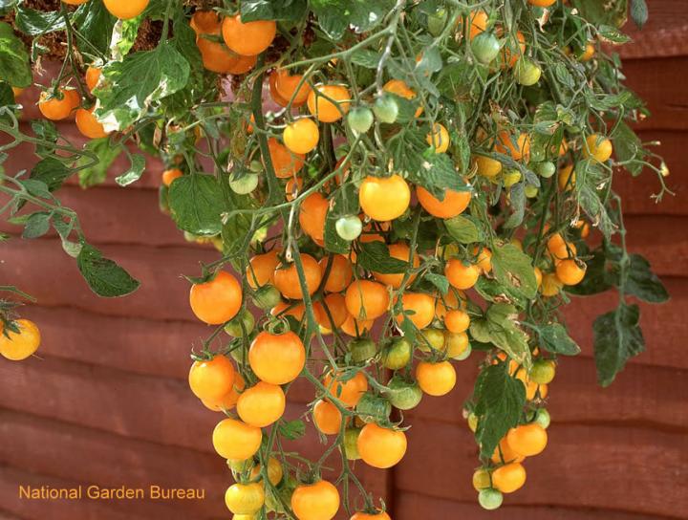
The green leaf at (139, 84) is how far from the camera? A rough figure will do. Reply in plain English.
The green leaf at (139, 84) appears at a camera distance of 58 centimetres.
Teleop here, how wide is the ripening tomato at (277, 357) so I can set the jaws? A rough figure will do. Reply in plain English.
The real-world width of the ripening tomato at (277, 357) is close to 3 centimetres.
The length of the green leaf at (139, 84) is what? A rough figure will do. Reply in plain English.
End to end, the green leaf at (139, 84) spans about 5 centimetres.
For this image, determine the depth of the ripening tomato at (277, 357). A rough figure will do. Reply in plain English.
The distance from the camera to the ripening tomato at (277, 357) is 58 centimetres.
